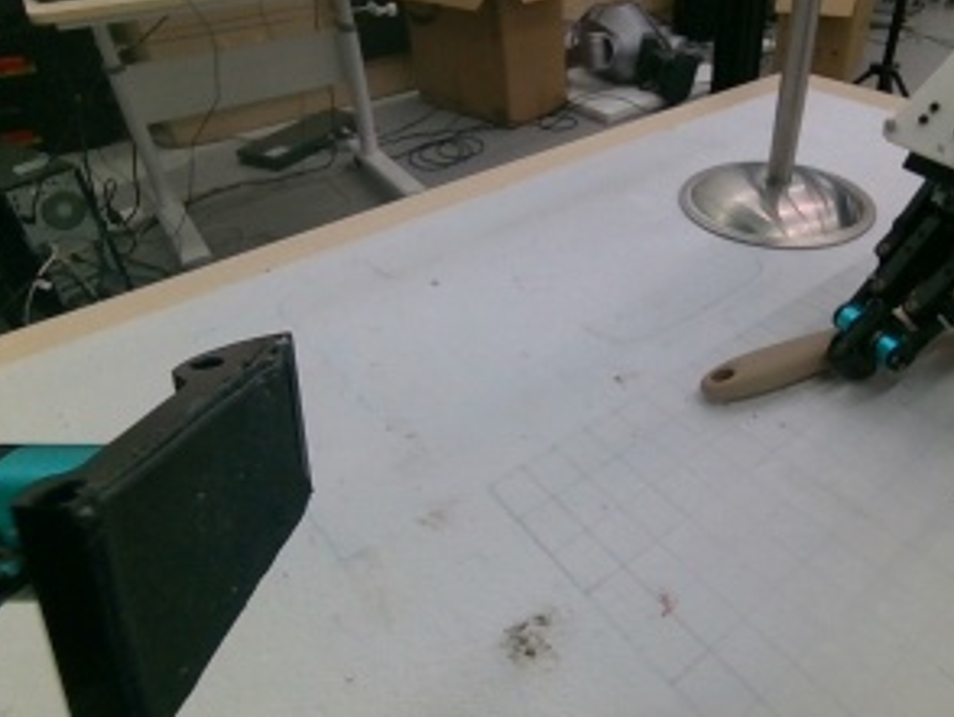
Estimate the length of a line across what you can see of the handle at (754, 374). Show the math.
Real size: about 7.3 cm
Edges: (700, 392), (824, 351)
Apparent size = sqrt((824 - 700)^2 + (392 - 351)^2) = 131 px
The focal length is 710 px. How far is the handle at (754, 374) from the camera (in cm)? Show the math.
Depth = focal length * real size / apparent size = 710 * 7.3 / 131 = 39.6 cm
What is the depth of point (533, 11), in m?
2.22
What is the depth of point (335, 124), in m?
2.25
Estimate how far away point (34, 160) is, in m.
1.46
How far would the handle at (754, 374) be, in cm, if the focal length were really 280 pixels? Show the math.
Depth = focal length * real size / apparent size = 280 * 7.3 / 131 = 15.6 cm
